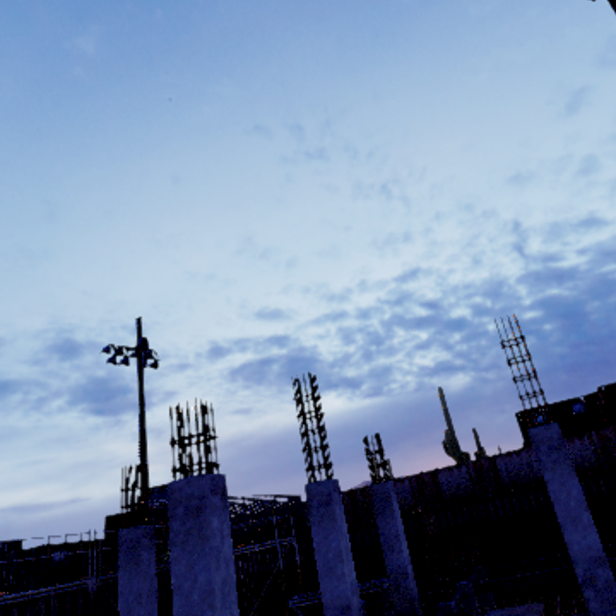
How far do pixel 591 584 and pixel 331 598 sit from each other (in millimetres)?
5031

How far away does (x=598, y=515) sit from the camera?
30.9 metres

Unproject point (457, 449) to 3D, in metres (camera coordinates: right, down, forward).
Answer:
(13.30, 12.16, 47.93)

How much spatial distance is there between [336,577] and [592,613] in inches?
192

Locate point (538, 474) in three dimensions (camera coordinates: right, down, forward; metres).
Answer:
(14.85, 10.54, 34.83)

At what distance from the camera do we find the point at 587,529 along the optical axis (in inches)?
401

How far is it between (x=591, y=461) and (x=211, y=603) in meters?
33.0

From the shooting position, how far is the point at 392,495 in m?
16.8

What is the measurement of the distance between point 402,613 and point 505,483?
22459 millimetres

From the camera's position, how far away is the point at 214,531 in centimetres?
794

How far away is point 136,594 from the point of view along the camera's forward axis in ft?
44.3

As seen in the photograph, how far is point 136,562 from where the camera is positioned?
13748mm

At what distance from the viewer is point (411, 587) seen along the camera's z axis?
51.8 feet

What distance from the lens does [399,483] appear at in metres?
38.1

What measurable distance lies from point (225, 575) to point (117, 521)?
2377 cm

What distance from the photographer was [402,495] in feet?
124

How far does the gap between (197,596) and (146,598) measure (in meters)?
7.05

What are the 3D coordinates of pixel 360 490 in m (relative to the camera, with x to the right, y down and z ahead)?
(3.88, 12.57, 39.11)
